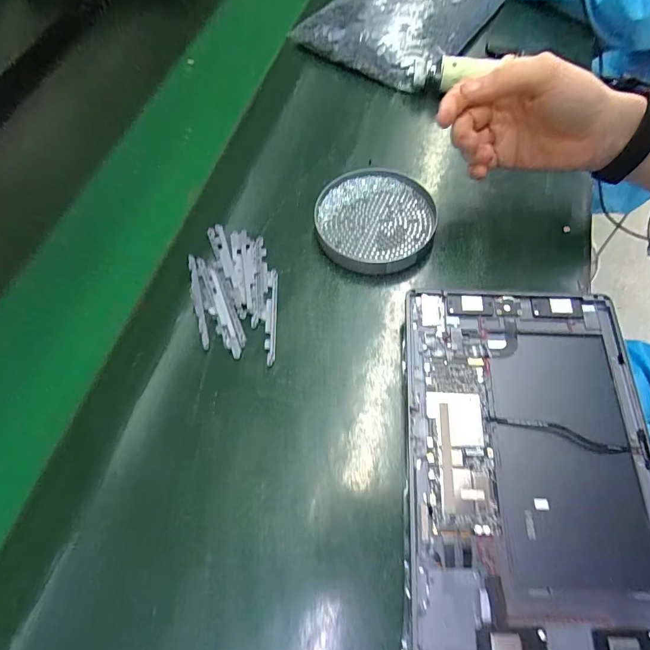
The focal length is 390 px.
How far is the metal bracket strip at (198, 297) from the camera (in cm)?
34.1
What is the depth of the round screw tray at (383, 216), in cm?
38.2
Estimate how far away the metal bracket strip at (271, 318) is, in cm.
34.2
